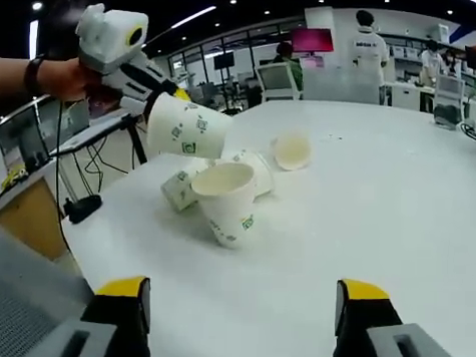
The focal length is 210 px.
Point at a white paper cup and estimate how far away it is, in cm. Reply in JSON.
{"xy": [183, 127], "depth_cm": 20.9}
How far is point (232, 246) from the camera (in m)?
0.262
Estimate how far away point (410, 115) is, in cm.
69.1
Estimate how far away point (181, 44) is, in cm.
486.8
